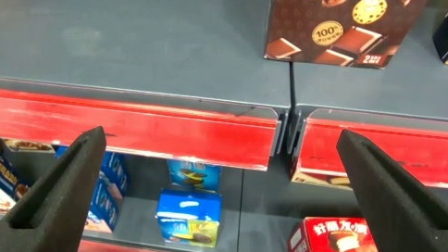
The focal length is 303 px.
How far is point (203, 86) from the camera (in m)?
0.220
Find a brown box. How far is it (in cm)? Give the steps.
Location: (342, 17)
Edges: (267, 24), (414, 24)
Size in the image = 414 - 267 = 147 px
Real size ≈ 9.3 cm
Depth = focal length * real size / size in the image = 303 * 9.3 / 147 = 19.2 cm
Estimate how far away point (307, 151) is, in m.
0.215
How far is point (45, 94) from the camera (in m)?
0.225
